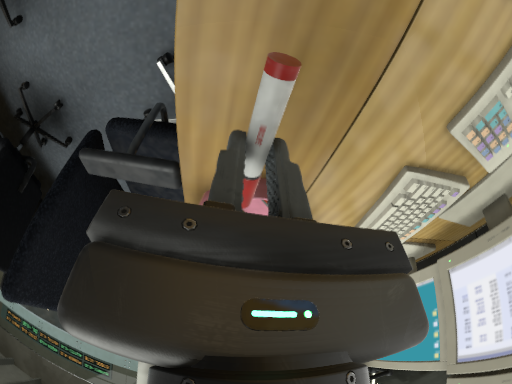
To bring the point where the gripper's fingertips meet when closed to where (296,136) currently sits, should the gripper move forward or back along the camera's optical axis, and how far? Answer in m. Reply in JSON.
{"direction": "forward", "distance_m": 0.097}

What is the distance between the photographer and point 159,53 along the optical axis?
2.576 ft

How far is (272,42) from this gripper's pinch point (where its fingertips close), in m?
0.098

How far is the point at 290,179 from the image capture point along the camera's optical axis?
0.109m

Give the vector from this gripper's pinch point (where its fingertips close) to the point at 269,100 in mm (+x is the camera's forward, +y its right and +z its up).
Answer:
(-46, 7, 14)

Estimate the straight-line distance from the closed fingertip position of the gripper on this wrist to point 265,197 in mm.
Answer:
141

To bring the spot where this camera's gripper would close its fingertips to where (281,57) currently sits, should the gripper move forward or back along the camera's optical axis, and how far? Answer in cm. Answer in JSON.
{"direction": "back", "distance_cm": 5.8}

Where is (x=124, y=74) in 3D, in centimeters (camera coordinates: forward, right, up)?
(85.6, -66.9, 59.8)

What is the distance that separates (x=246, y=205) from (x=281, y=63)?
0.127 m

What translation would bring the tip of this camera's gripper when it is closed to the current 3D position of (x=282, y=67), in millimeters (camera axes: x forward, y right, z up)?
(-62, 12, 25)

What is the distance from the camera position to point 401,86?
0.171 m

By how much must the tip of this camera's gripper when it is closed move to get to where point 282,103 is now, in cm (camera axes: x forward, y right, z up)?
(-4.4, 1.3, 1.4)

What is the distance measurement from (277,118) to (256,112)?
1.2cm

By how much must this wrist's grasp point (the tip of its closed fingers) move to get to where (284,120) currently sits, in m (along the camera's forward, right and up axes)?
(0.079, 0.031, 0.046)

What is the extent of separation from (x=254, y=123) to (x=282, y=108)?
0.019 m

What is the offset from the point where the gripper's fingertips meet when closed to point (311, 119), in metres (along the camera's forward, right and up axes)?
(0.075, 0.060, 0.047)

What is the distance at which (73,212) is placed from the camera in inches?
19.13

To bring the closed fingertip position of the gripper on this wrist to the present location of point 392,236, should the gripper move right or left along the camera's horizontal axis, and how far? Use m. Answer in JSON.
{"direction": "right", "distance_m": 0.055}

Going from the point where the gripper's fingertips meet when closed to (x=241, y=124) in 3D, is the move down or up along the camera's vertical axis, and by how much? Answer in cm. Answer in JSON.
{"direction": "up", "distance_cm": 4.4}

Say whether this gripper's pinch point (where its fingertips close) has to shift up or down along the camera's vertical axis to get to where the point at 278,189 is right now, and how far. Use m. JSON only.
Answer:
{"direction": "down", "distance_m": 0.031}
